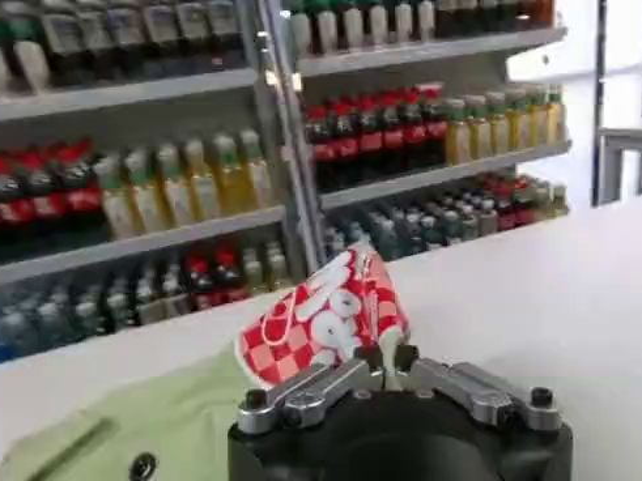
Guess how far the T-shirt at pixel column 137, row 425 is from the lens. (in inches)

About 13.0 inches.

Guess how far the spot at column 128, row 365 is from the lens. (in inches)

About 16.4 inches.

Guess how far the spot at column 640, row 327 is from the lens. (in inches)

About 12.9 inches.

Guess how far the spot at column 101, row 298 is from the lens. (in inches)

About 48.2 inches.

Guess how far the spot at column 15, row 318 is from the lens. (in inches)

About 44.4 inches.

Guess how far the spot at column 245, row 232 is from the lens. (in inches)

About 55.0 inches.

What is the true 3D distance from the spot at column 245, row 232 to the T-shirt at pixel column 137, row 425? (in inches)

Around 42.7 inches, point to point.

